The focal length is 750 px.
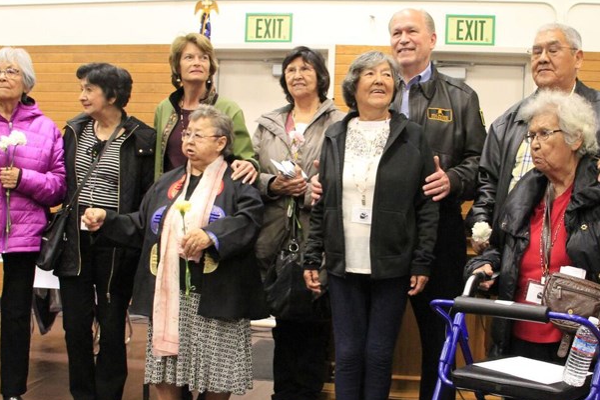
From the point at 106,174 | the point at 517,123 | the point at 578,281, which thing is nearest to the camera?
the point at 578,281

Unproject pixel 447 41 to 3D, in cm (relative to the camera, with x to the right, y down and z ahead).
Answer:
(134, -143, 680)

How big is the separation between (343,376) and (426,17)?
5.40 feet

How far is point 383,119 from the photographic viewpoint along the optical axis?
3224 millimetres

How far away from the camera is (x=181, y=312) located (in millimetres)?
3280

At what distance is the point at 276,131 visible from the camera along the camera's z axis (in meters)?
3.72

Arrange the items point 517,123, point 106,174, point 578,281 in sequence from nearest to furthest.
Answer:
1. point 578,281
2. point 517,123
3. point 106,174

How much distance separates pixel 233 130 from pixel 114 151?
673mm

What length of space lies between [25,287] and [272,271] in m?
1.24

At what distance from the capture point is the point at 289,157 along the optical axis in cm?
367

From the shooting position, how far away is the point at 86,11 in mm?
7543

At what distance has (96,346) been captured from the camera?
18.3 feet

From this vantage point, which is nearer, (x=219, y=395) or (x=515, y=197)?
(x=515, y=197)

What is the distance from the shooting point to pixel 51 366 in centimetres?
502

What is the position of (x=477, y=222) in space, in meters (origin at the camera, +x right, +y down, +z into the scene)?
(0.73, 0.09, 3.03)

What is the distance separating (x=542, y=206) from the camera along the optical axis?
8.78ft

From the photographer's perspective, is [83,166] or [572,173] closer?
[572,173]

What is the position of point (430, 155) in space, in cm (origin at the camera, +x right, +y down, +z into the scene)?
(56, -19, 319)

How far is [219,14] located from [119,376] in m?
4.35

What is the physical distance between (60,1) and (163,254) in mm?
5088

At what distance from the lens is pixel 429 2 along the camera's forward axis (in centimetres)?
687

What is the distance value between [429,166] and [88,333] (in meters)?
1.89
